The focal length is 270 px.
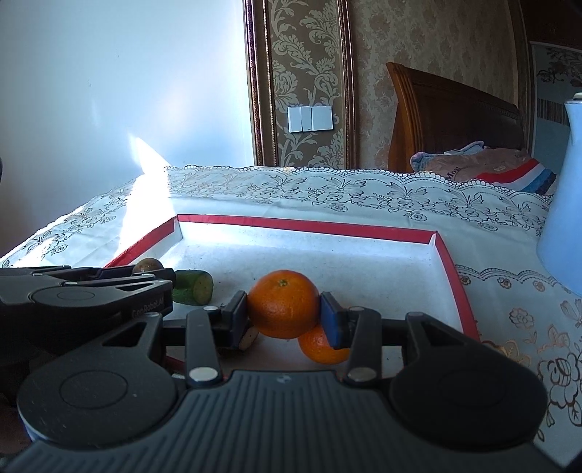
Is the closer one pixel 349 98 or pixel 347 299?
pixel 347 299

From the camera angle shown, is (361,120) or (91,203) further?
(361,120)

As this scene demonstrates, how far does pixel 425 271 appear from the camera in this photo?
245 mm

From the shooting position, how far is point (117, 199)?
512 mm

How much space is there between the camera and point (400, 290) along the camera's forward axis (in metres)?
0.23

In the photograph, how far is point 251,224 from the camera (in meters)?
0.31

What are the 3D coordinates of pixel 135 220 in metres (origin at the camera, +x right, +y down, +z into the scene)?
(-0.248, -0.017, 0.409)

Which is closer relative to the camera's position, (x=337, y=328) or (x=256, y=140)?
(x=337, y=328)

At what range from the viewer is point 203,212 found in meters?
0.42

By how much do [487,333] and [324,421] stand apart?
0.21 m

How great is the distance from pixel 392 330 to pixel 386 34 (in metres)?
1.29

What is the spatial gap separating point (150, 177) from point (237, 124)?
0.34 metres

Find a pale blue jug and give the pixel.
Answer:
(564, 204)

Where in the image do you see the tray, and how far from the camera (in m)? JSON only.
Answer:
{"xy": [309, 227], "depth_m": 0.291}

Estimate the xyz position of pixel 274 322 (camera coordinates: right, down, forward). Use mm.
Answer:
(-4, 44, 125)

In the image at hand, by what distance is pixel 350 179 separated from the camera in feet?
1.67

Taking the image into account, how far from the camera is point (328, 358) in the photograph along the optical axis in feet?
0.45

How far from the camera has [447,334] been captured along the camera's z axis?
6.8 cm

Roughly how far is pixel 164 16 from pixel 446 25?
146.1cm
